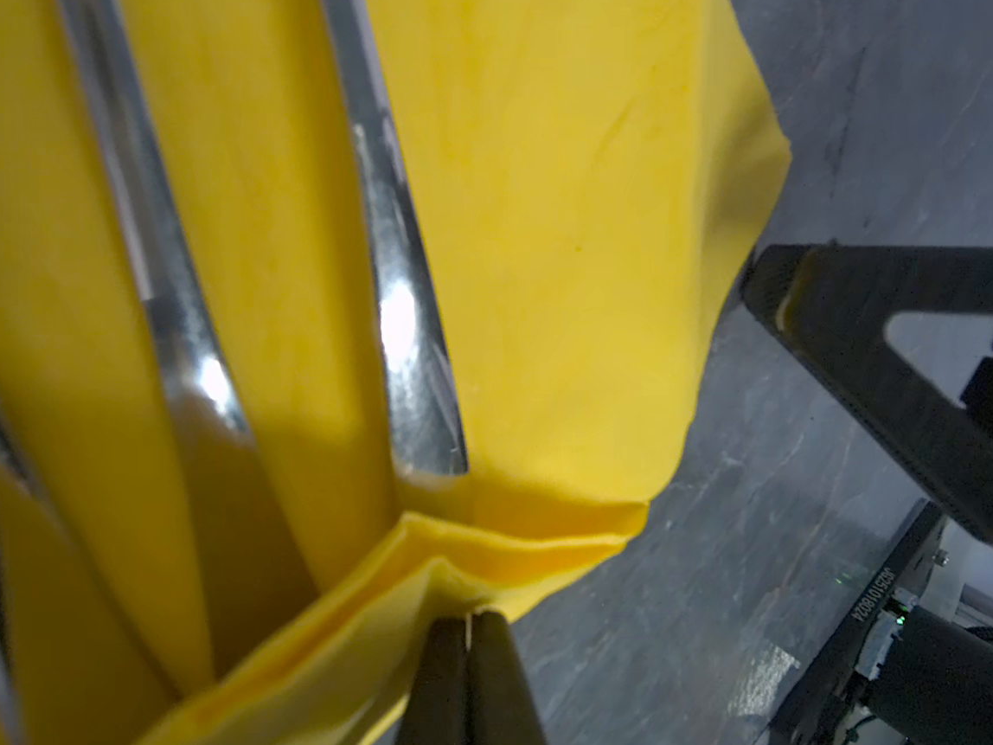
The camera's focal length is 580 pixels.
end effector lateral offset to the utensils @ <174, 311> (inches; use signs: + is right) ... -1
